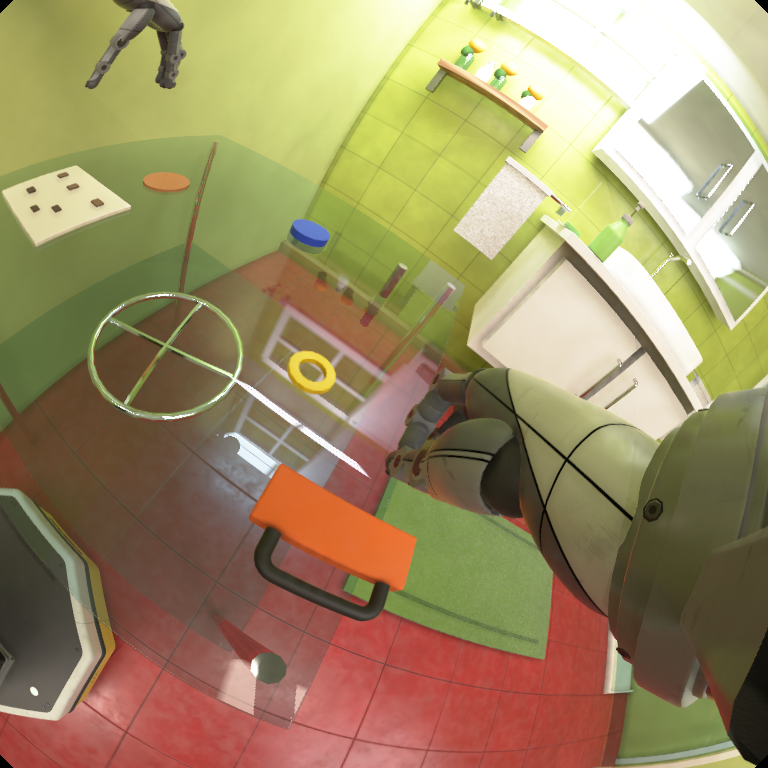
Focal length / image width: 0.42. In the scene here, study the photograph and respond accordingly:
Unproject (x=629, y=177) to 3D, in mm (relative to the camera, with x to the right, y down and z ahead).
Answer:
(1148, -965, 970)

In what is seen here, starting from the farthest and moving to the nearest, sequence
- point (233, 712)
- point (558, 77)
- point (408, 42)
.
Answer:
point (408, 42)
point (558, 77)
point (233, 712)

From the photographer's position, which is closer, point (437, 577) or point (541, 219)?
point (437, 577)

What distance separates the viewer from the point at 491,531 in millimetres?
1342

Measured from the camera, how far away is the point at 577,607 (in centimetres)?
130.9

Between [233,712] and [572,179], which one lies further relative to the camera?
[572,179]

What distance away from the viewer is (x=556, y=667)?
994 mm

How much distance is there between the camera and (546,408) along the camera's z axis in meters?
0.079

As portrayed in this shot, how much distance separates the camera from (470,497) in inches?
3.43

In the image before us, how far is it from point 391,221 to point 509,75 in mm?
1081

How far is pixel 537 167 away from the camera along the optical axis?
1268 mm

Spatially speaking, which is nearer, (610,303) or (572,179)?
(610,303)

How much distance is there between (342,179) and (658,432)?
2.254 metres

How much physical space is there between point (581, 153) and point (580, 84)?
1.342ft

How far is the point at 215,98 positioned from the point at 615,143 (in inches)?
63.57

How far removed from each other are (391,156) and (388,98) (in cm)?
36.1

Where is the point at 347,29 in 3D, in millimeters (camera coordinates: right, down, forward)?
(-144, -1400, 703)

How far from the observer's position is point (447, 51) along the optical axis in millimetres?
1007

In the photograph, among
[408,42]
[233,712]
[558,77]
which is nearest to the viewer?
[233,712]

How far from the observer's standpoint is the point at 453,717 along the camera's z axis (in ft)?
2.293

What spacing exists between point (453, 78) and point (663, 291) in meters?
1.659

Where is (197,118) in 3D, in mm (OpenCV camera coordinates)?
(-565, -805, 620)

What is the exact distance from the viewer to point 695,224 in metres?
0.908
